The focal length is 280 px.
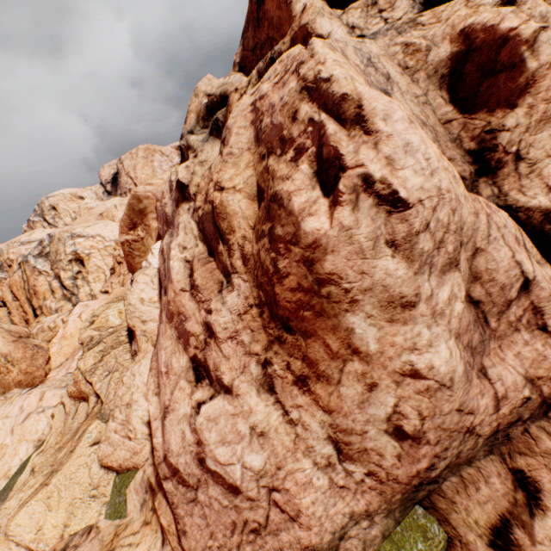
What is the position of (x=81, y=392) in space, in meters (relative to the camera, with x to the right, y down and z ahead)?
(-5.56, 3.34, 7.89)

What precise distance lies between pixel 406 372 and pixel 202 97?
7.87m

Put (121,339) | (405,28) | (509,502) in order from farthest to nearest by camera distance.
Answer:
(121,339)
(405,28)
(509,502)

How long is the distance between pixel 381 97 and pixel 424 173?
2.83 feet

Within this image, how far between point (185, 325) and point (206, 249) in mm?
1282

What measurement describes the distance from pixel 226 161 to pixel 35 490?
897 centimetres

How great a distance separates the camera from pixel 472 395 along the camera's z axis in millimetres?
2809

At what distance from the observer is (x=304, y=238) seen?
2.74m

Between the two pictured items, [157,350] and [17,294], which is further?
[17,294]

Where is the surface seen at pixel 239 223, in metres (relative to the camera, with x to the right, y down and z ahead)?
(-0.50, -0.73, 3.85)

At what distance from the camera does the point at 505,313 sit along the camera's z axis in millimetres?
3020

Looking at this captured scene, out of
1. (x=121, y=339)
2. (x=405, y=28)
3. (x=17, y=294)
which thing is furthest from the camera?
(x=17, y=294)

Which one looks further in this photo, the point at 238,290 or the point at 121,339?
the point at 121,339

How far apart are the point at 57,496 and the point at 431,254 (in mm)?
9073

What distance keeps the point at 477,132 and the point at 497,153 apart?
0.42m

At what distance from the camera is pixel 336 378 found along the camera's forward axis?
9.73 ft

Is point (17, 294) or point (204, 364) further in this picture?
point (17, 294)

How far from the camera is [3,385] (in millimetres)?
21156

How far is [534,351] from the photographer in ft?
9.80

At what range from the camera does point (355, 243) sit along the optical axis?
251cm

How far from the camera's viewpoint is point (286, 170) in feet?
10.4

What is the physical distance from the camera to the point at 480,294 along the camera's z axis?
295cm

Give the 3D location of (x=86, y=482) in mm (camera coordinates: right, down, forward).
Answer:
(-4282, 4691, 6242)
